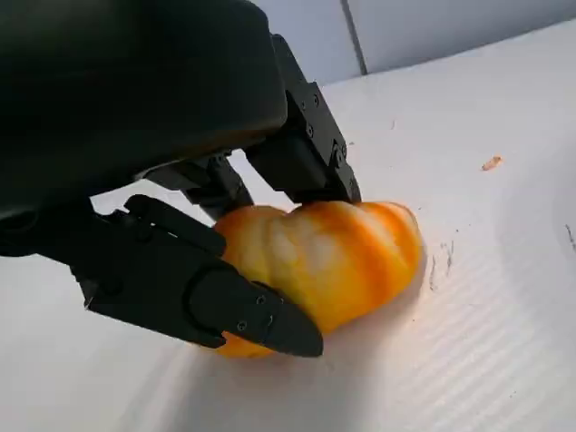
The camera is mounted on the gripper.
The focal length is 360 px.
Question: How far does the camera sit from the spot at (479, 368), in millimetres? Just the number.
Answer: 110

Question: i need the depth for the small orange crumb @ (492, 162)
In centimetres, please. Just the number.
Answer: 19.3

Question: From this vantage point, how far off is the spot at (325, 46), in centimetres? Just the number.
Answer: 43.8

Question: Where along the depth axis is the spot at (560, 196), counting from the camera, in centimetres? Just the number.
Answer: 15.4

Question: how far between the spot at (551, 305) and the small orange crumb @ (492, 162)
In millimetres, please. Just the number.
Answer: 100

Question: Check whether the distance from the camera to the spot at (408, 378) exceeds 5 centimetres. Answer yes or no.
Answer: yes

